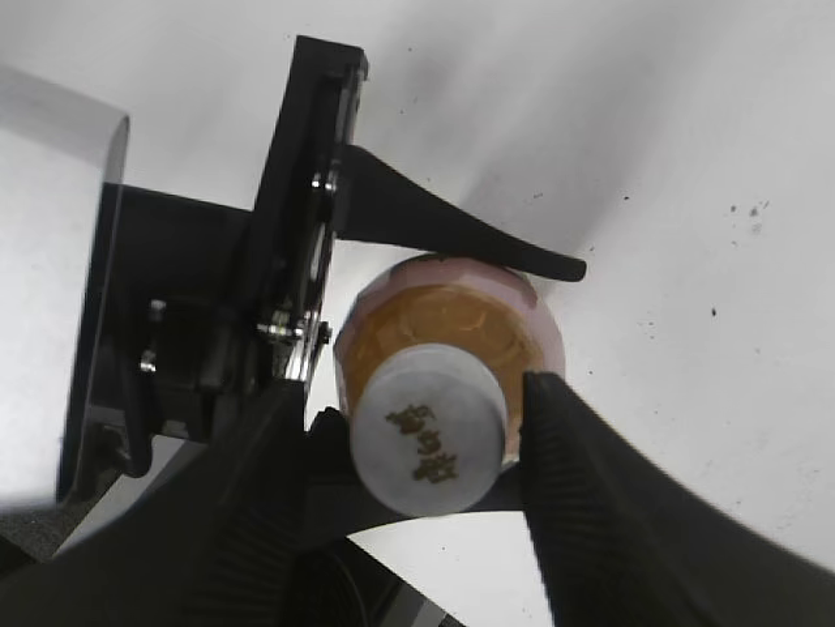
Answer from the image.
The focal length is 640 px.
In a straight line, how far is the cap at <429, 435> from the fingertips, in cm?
1.6 cm.

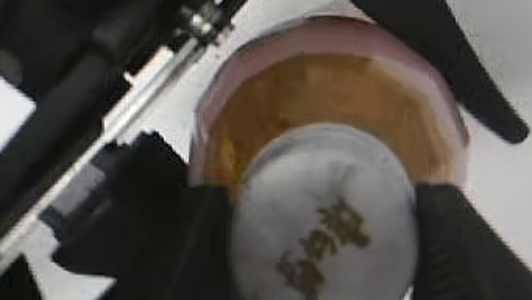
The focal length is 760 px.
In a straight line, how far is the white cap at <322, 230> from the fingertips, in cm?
1.7 cm.

